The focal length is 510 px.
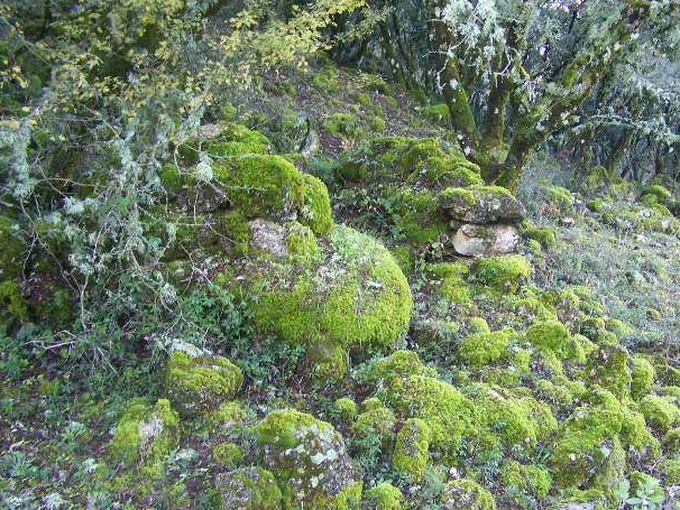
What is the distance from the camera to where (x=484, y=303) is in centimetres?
639

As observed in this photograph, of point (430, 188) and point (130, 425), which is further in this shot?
point (430, 188)

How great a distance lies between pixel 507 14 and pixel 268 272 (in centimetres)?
745

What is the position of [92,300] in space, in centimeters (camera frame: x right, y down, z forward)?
(-233, 45, 505)

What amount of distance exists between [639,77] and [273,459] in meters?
13.2

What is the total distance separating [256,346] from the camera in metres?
4.99

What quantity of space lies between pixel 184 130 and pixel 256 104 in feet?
12.3

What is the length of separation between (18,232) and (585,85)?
820 centimetres

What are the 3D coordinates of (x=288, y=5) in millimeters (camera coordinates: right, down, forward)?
(-1063, -5362, 11452)

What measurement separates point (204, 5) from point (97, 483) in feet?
16.3

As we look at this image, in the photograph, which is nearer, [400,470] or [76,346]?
[400,470]

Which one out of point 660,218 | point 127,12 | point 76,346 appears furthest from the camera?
point 660,218

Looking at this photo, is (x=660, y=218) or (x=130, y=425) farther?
(x=660, y=218)

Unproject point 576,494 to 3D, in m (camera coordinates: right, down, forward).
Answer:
(1.85, 1.89, 3.79)

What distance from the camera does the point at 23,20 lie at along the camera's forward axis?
19.0ft

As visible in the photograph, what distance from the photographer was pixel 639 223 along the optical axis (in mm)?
11016

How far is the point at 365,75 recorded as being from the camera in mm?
14425

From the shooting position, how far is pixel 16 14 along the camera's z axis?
5.78 meters

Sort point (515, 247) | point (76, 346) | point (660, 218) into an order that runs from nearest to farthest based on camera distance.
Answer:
point (76, 346) → point (515, 247) → point (660, 218)

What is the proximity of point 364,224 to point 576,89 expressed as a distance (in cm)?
438

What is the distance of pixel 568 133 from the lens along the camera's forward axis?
1491cm

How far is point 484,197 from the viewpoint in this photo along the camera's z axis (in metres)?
7.00

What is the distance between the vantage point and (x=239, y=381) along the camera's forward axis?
14.7 feet
